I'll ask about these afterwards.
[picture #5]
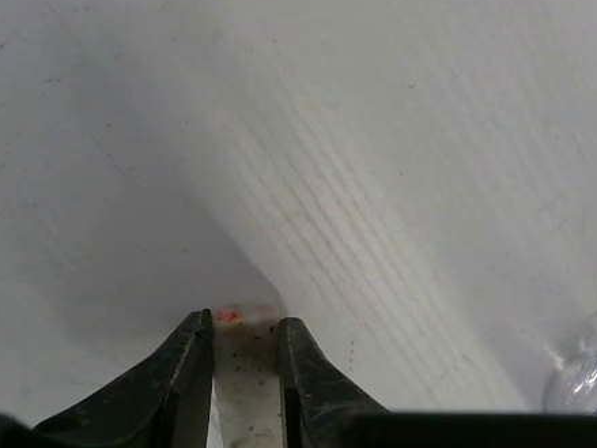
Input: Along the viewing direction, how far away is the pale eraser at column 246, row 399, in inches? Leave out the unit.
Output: 5.7
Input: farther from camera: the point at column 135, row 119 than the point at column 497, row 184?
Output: Nope.
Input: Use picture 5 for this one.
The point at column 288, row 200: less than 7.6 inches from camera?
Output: Yep.
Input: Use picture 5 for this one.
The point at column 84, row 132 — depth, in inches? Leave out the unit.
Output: 5.2
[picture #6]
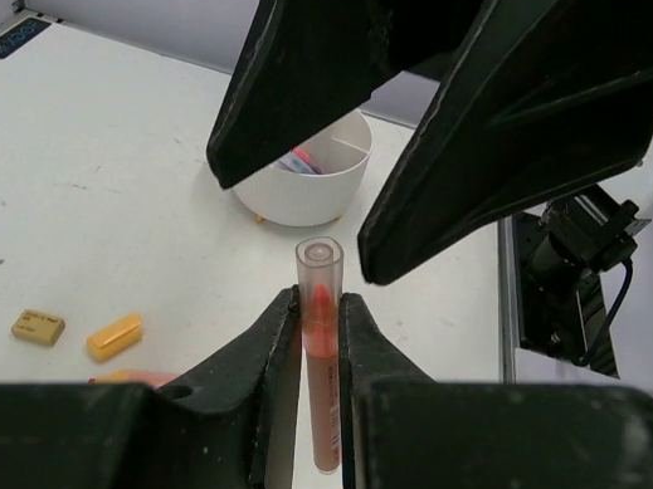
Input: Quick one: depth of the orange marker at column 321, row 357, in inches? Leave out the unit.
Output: 5.9
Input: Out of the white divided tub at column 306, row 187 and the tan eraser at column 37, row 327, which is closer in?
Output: tan eraser
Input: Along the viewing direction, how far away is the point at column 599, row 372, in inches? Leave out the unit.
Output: 19.8
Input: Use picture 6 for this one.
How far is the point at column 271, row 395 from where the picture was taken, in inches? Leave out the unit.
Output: 3.2
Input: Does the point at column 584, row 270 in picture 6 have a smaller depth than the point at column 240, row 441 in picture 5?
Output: Nope.
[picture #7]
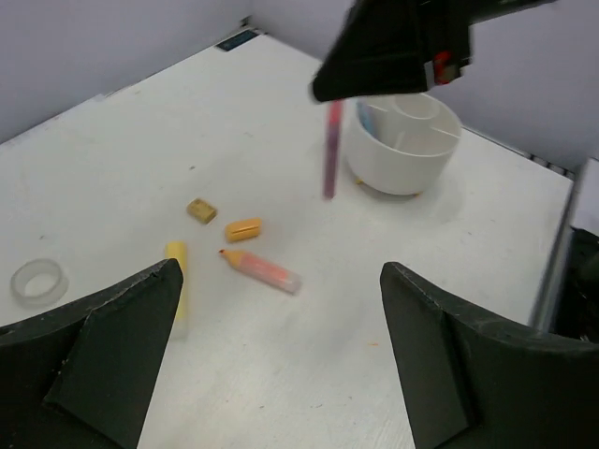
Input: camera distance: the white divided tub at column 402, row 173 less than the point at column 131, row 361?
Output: Nope.
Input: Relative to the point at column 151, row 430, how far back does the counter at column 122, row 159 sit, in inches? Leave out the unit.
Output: 7.6
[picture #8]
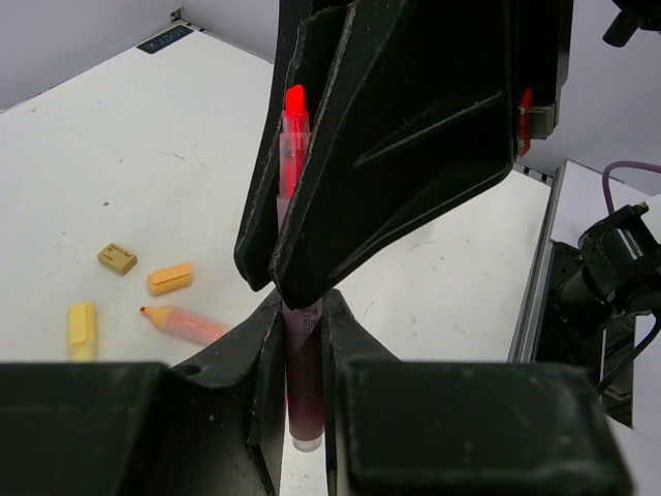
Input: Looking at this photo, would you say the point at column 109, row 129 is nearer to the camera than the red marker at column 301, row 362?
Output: Nope.
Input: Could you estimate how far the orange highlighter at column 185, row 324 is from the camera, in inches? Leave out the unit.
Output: 15.3
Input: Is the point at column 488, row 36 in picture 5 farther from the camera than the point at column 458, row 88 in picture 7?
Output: Nope.
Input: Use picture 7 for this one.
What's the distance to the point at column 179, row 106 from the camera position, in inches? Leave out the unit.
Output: 24.1
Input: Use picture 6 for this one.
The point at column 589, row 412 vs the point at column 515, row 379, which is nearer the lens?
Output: point at column 589, row 412
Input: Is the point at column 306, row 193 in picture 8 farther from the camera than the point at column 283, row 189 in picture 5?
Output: Nope.
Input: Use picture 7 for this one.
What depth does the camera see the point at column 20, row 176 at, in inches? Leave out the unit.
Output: 19.3
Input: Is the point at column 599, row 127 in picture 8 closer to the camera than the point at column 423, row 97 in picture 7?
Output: Nope.
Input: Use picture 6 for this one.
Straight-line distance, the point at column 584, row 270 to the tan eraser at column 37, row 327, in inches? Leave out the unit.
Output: 20.7
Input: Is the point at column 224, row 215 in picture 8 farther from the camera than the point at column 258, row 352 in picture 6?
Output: Yep.
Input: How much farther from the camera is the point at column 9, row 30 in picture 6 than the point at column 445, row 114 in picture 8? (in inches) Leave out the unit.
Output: 22.5
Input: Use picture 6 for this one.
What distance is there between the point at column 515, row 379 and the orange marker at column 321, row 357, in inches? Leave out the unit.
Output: 15.2
